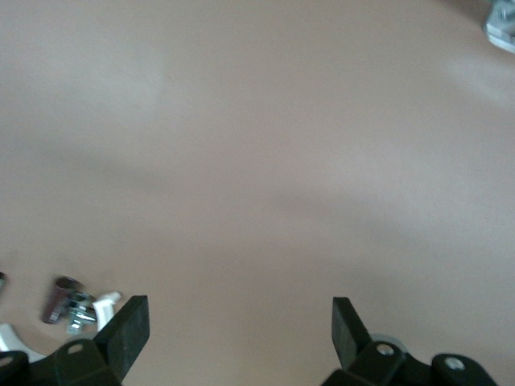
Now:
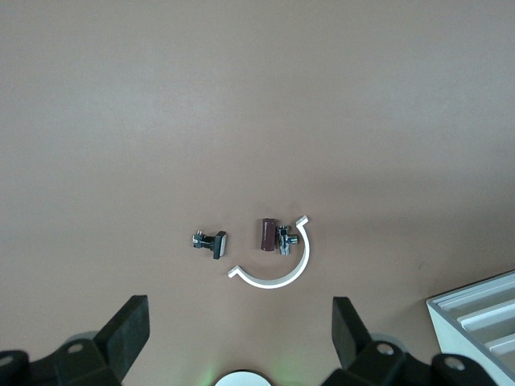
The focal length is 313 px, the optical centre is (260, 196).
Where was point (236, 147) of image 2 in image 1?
[55, 172]
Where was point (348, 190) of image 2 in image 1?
[186, 281]
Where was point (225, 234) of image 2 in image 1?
[4, 277]
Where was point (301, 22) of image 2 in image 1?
[193, 48]
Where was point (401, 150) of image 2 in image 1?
[268, 257]
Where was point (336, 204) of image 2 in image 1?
[165, 292]
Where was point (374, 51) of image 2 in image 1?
[275, 122]
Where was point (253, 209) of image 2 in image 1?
[54, 260]
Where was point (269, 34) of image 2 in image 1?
[146, 45]
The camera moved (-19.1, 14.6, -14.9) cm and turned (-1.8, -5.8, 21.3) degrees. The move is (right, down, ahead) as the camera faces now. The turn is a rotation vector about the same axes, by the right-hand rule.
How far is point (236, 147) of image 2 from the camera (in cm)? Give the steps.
Match in image 1: (55, 172)
Lens distortion: small
Without the rotation = (55, 172) rotated by (1.8, 5.8, -21.3) degrees = (100, 230)
Parallax in x = 100 - 236 = -136 px
Pixels from centre = 100 - 260 = -160 px
Depth = (focal length × move right - pixels from centre × move ahead) / parallax = (313 × (-19.1) - (-160) × (-14.9)) / (-136) = (-5978.3 - 2384) / (-136) = -8362.3 / (-136) = 61.5 cm
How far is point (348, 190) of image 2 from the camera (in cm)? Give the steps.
Match in image 1: (186, 281)
Lens distortion: small
Without the rotation = (186, 281) rotated by (1.8, 5.8, -21.3) degrees = (252, 284)
Parallax in x = 252 - 348 = -96 px
Pixels from centre = 252 - 260 = -8 px
Depth = (focal length × move right - pixels from centre × move ahead) / parallax = (313 × (-19.1) - (-8) × (-14.9)) / (-96) = (-5978.3 - 119.2) / (-96) = -6097.5 / (-96) = 63.5 cm
